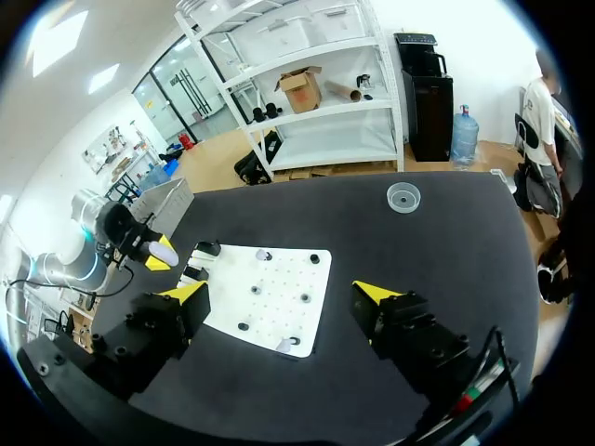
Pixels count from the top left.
Prompt: i need the depth for point <345, 147>
Answer in inches.
Response: ~58.8 inches.

Prompt: Estimate, in the real 3D scene, the distance from point <440, 234> to point <345, 147>. Answer in inches.
Response: ~55.9 inches.

Prompt: Estimate, in the real 3D scene, the distance from point <338, 323> to point <295, 159>. Answer in inches.
Response: ~61.5 inches.

Prompt: Point <254, 197> — depth (inches)?
Response: ~18.1 inches.

